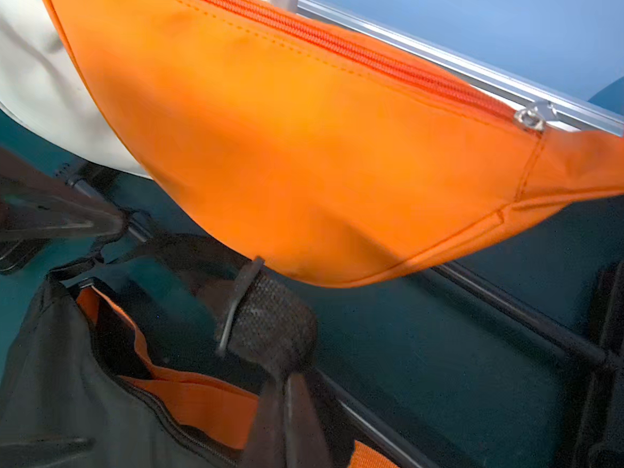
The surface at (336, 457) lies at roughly 7.7 centimeters from the camera.
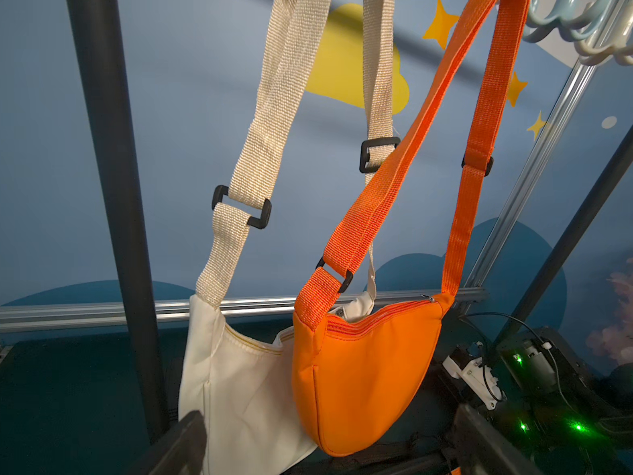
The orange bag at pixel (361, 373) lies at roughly 20.5 centimeters from the camera.
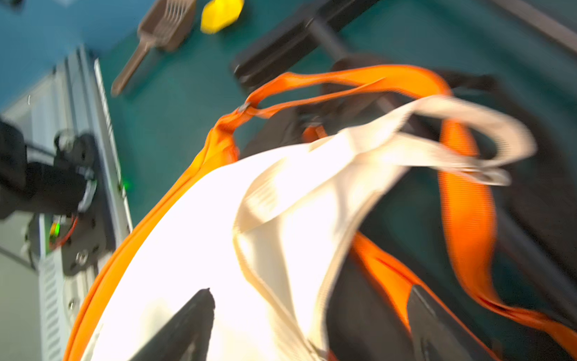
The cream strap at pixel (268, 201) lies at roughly 17.5 centimeters from the camera.
